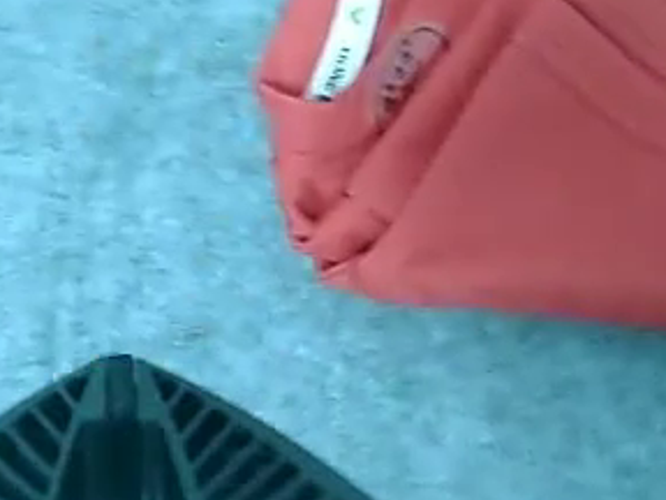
The picture puts the surface at column 509, row 91 at a depth of 279 mm.
The picture puts the surface at column 482, row 179 at a depth of 276 mm.
The picture puts the surface at column 639, row 1 at a depth of 287 mm.
